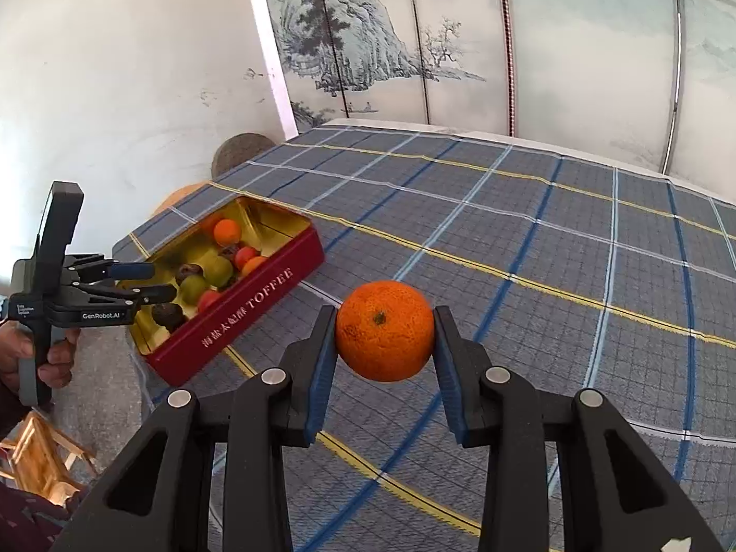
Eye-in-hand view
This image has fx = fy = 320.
Prompt: To reach the checked cloth at x=568, y=295, does the orange at x=384, y=329 need to go left or right, judging by the image?
Response: right

Prompt: When the orange at x=384, y=329 is the comparison point, does the checked cloth at x=568, y=295 sit closer to the camera or farther from it?
Response: farther

Prompt: Does the orange at x=384, y=329 measure under 2 centimetres across?
Response: no

